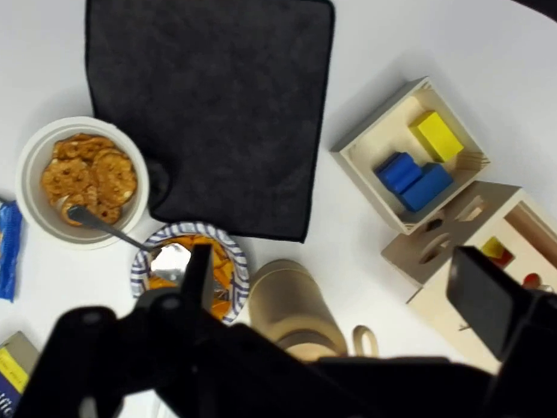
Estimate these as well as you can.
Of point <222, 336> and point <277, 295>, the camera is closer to point <222, 336>.
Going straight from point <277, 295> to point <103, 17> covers 39.5 centimeters.
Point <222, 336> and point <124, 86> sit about 51.2 centimeters from each other.
